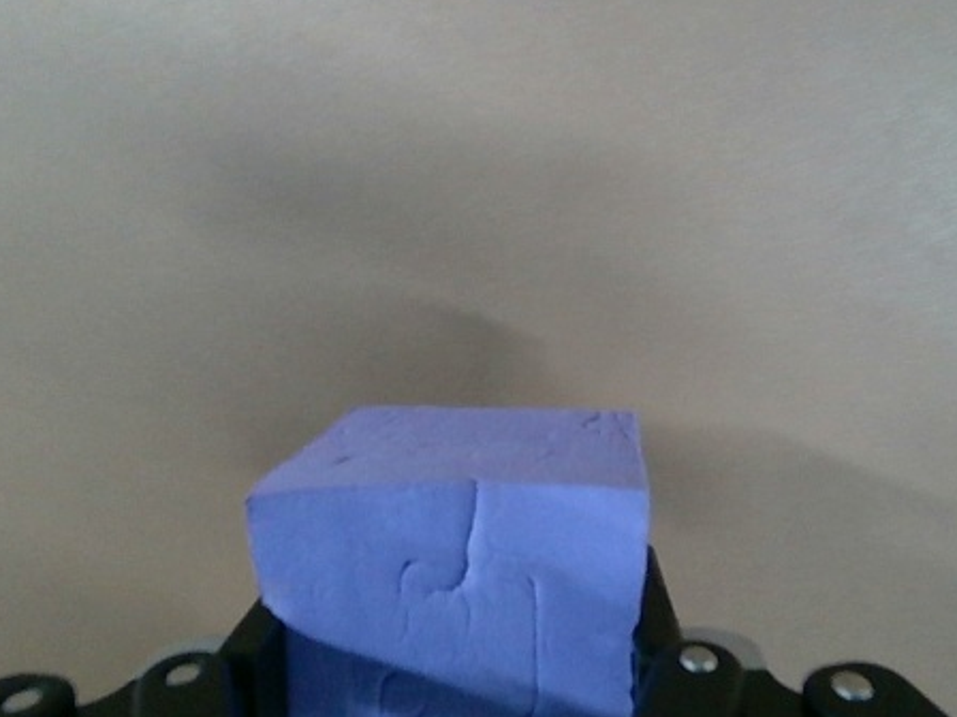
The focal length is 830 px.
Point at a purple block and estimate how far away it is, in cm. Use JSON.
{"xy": [447, 553], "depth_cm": 11.9}
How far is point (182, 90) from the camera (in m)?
0.268
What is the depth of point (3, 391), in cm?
29.5
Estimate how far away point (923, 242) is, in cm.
22.7
